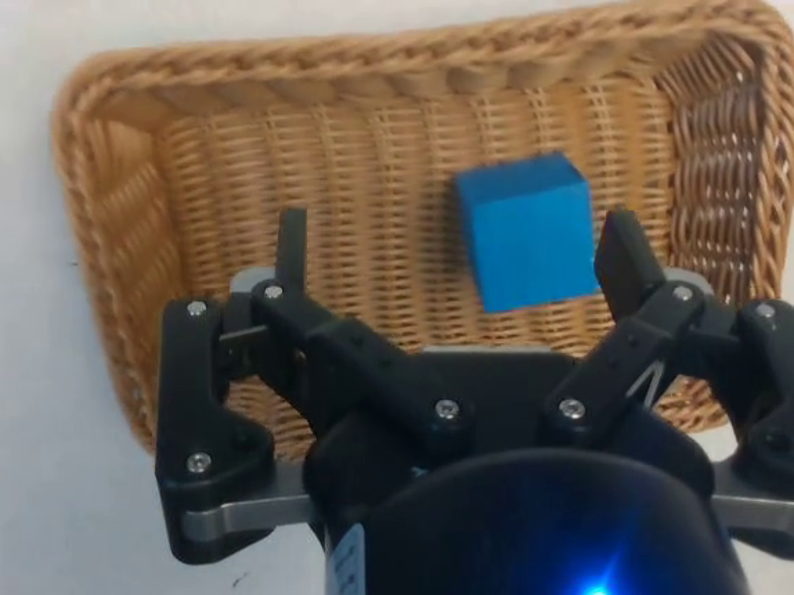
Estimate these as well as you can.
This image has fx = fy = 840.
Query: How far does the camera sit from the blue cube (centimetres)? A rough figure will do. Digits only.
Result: 35
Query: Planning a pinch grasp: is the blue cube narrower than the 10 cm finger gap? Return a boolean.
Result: True
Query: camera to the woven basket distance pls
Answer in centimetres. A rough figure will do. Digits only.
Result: 36
